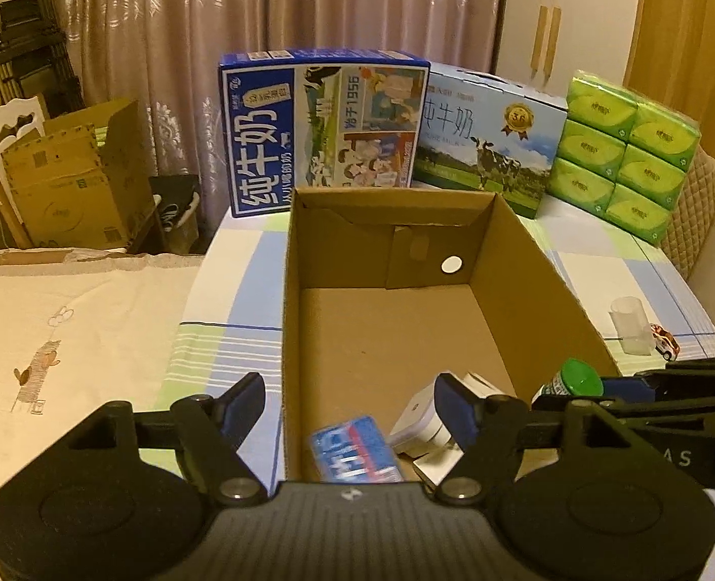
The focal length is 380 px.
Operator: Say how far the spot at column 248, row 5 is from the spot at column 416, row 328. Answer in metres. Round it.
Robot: 1.39 m
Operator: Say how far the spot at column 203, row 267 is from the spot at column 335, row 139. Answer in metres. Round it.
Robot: 0.24 m
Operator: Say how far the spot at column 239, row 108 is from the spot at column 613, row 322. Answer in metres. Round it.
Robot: 0.56 m
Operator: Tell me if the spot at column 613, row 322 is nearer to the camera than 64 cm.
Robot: Yep
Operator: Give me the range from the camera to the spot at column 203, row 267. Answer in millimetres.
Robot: 446 mm
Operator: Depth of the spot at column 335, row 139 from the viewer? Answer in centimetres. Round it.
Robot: 49 cm
